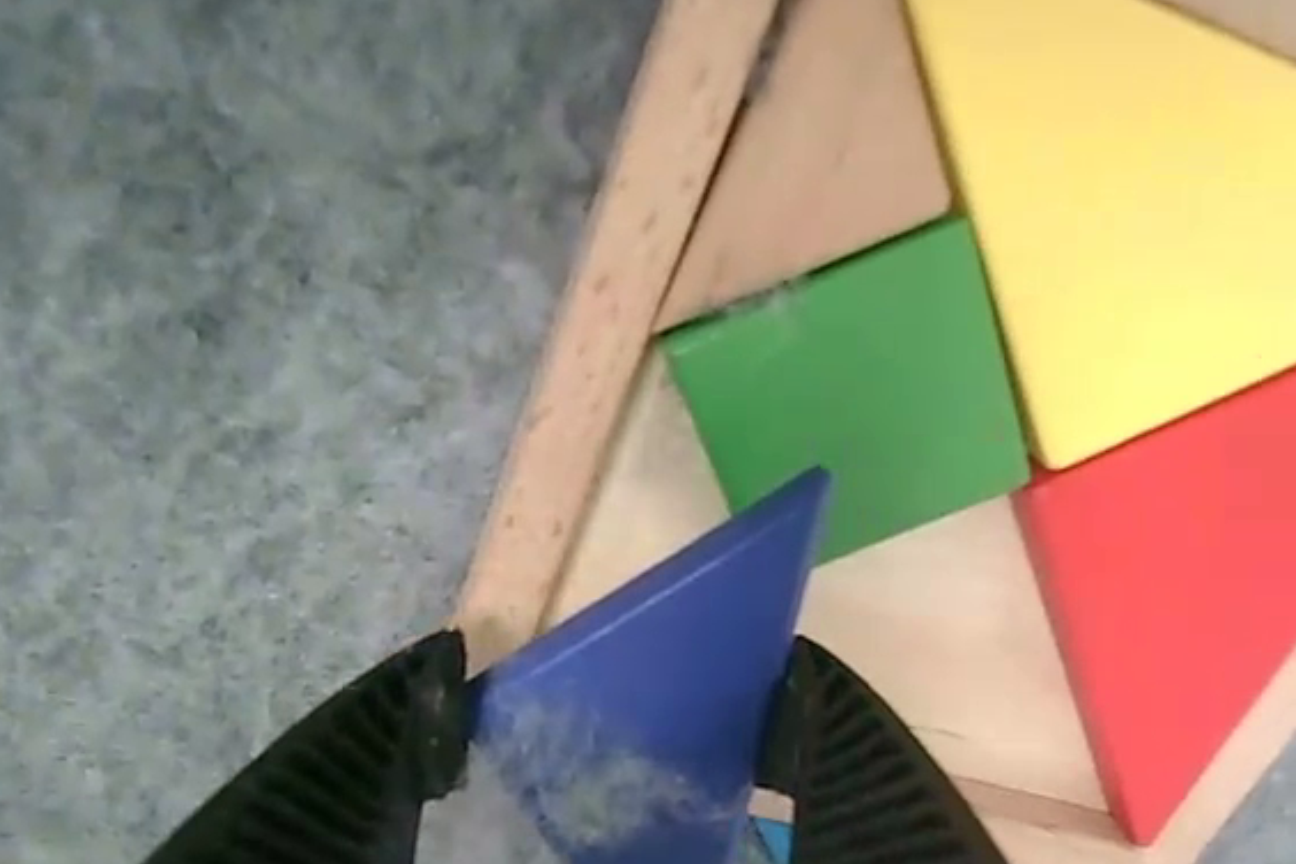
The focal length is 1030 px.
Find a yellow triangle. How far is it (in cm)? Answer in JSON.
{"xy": [1104, 162], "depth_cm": 11.3}
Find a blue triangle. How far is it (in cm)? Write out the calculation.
Pixel: (667, 699)
Edges: (492, 672), (758, 745)
Size in the image = √((758 − 492)² + (745 − 672)²) = 276 px
Physical size ≈ 3.4 cm
Depth = focal length × physical size ÷ size in the image = 1030 × 3.4 ÷ 276 = 12.7 cm
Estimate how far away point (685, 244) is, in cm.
11.5
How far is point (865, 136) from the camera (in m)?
0.110
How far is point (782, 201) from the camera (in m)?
0.112
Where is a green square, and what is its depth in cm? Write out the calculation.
Pixel: (862, 394)
Edges: (710, 465), (1001, 344)
Size in the image = √((1001 − 710)² + (465 − 344)²) = 315 px
Physical size ≈ 3.7 cm
Depth = focal length × physical size ÷ size in the image = 1030 × 3.7 ÷ 315 = 12.1 cm
